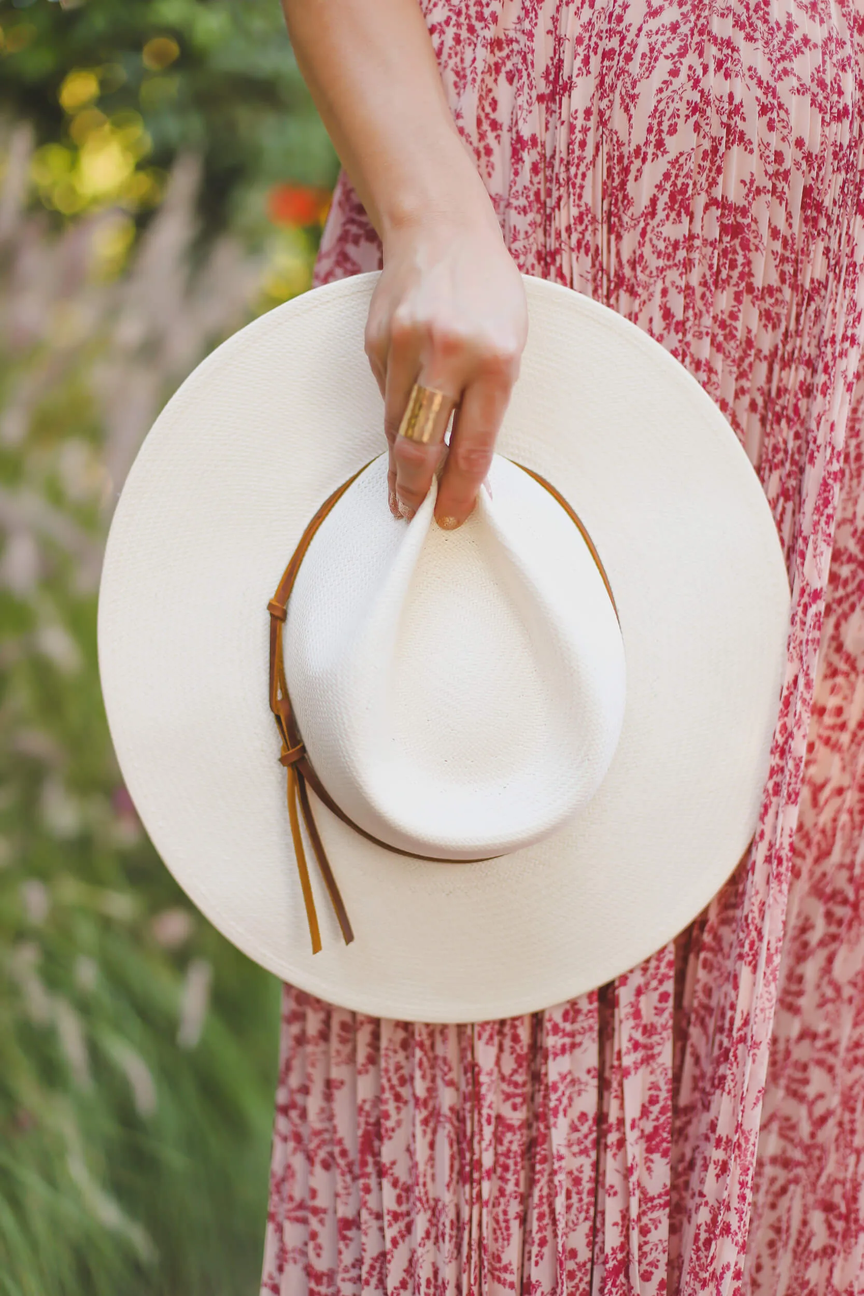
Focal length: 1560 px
<question>Test: the straw hat near (445,664) width greater than 0.51 meters?
A. No
B. Yes</question>
<answer>A. No</answer>
